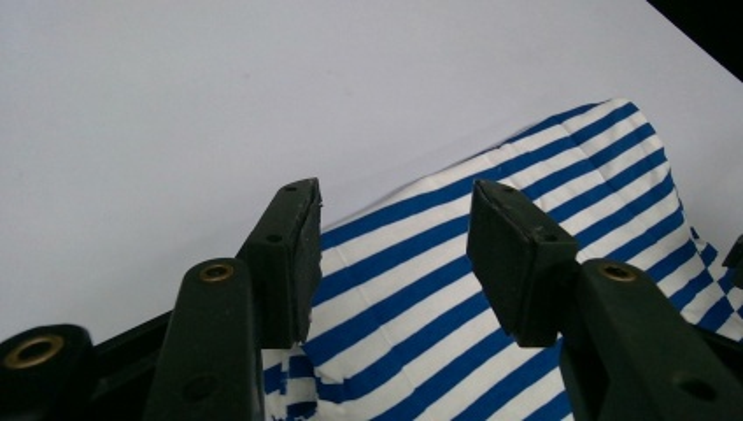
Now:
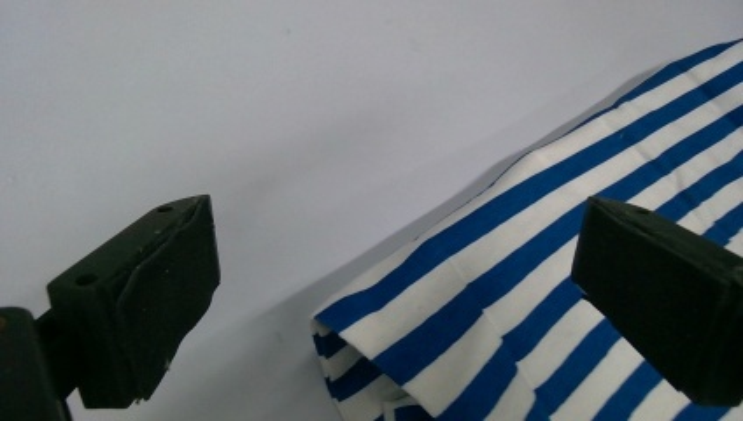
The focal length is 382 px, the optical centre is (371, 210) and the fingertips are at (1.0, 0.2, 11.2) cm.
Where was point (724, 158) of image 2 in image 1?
[579, 191]
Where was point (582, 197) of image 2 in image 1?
[460, 213]
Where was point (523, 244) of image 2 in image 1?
[397, 243]
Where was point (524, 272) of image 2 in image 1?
[396, 263]
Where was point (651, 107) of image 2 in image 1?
[527, 149]
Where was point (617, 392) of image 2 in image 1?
[461, 356]
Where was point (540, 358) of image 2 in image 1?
[400, 324]
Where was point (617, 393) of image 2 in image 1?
[461, 357]
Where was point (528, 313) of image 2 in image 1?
[395, 291]
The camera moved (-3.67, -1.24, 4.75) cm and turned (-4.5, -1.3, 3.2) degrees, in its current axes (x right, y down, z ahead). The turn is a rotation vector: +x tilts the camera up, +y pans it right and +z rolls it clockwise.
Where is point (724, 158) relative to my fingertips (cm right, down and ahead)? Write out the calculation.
Same point in image 1: (579, 191)
Lens distortion: small
Corrected for the turn = (579, 191) rotated by (4.5, 1.3, -3.2) degrees = (590, 148)
Shift in x = 590 − 724 = -134 px
Pixels from centre = 590 − 371 = 219 px
Depth = (focal length × move right − pixels from centre × move ahead) / shift = (382 × (-3.67) − 219 × 4.75) / (-134) = (-1401.94 − 1040.25) / (-134) = -2442.19 / (-134) = 18.2 cm
Right of the camera ≈ 17.0 cm
Down from the camera ≈ -2.5 cm
Offset = (right, down, depth) − fingertips = (17.0, -2.5, 18.2) − (1.0, 0.2, 11.2) = (16.0, -2.7, 7.0) cm
Between the fingers? no
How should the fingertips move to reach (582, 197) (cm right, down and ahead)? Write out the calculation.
Same point in image 1: (460, 213)
Lens distortion: small
Corrected for the turn = (460, 213) rotated by (4.5, 1.3, -3.2) degrees = (469, 178)
Shift in x = 469 − 582 = -113 px
Pixels from centre = 469 − 371 = 98 px
Depth = (focal length × move right − pixels from centre × move ahead) / shift = (382 × (-3.67) − 98 × 4.75) / (-113) = (-1401.94 − 465.5) / (-113) = -1867.44 / (-113) = 16.5 cm
Right of the camera = (x − centre x) × depth / focal length = (582 − 371) × 16.5 / 382 = 9.1 cm
Down from the camera = (y − centre y) × depth / focal length = (197 − 210) × 16.5 / 382 = -0.6 cm
Offset = (right, down, depth) − fingertips = (9.1, -0.6, 16.5) − (1.0, 0.2, 11.2) = (8.1, -0.8, 5.3) cm
Between the fingers? no
